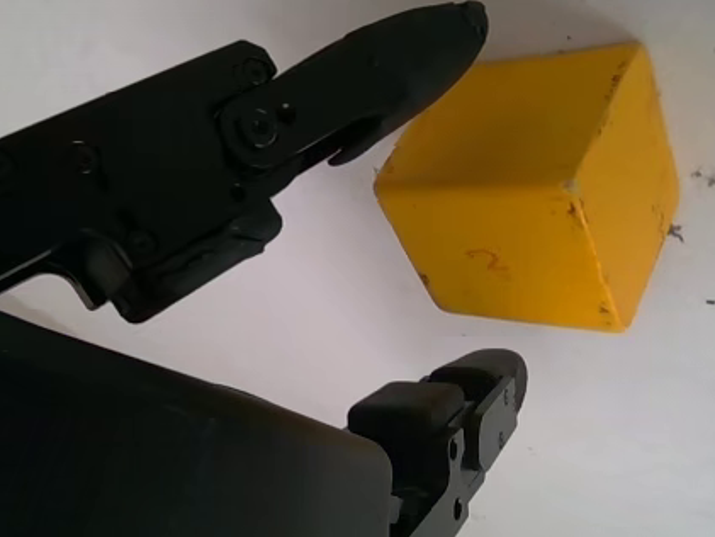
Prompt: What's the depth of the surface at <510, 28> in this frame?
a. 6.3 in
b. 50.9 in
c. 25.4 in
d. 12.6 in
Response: a

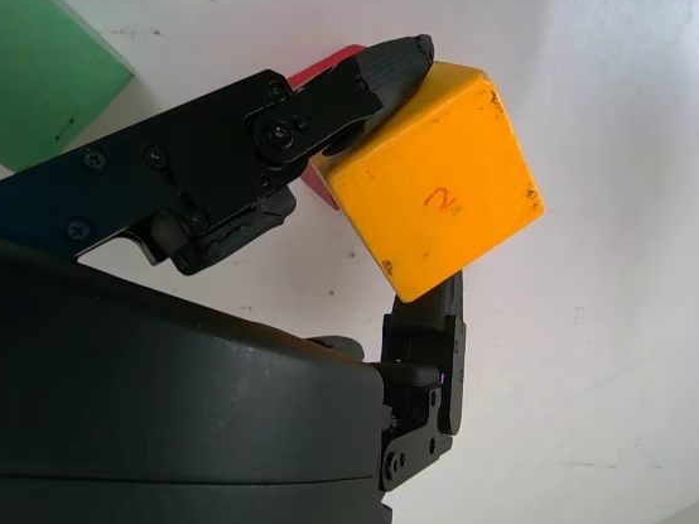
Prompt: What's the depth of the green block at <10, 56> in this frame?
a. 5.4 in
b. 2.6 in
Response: a

